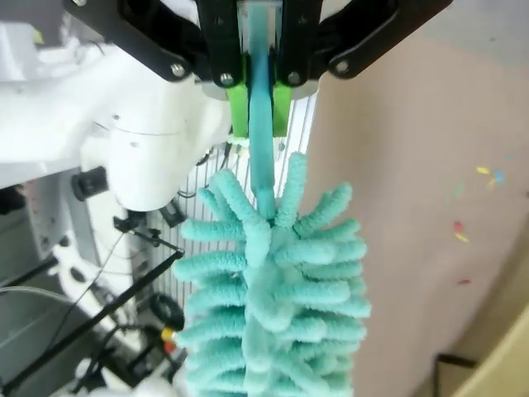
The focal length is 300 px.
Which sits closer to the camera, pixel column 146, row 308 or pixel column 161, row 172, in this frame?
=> pixel column 161, row 172
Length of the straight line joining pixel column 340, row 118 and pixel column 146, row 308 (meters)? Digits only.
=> 1.020
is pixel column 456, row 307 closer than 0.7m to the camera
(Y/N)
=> Y
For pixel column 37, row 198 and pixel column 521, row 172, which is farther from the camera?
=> pixel column 37, row 198
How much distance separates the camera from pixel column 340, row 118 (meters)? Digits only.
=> 0.479
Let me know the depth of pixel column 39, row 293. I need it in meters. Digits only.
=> 2.373
